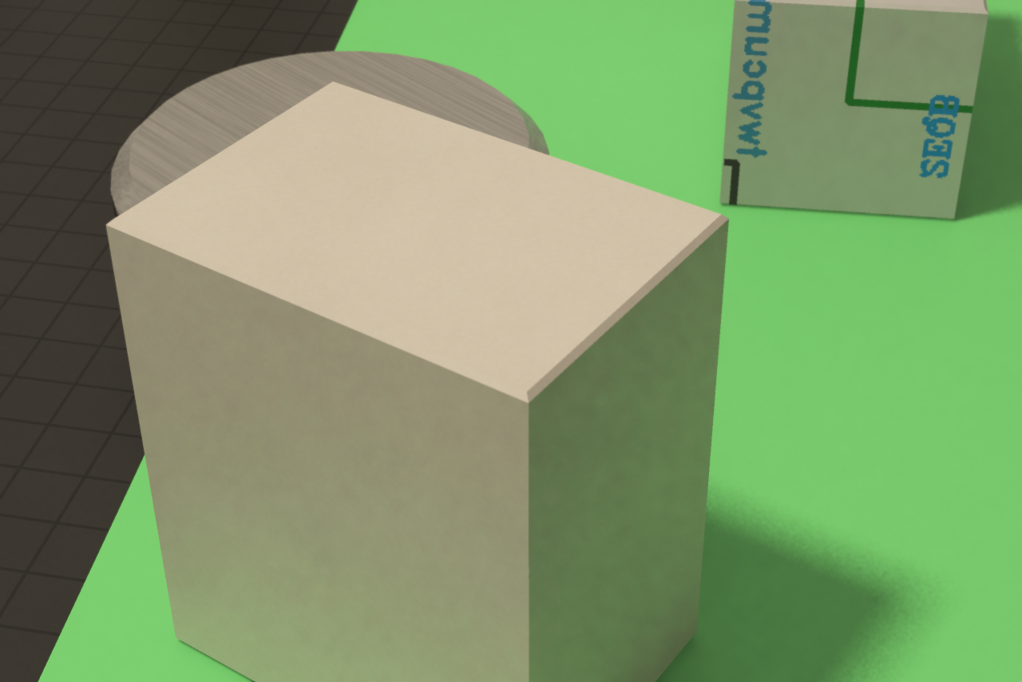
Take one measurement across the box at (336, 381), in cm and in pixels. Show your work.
Real size ≈ 8.3 cm
Opposite edges: (132, 381), (715, 381)
Size in pixels = 715 − 132 = 583 px
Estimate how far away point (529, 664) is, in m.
0.23
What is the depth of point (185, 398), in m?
0.25
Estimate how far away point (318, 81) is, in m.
0.36
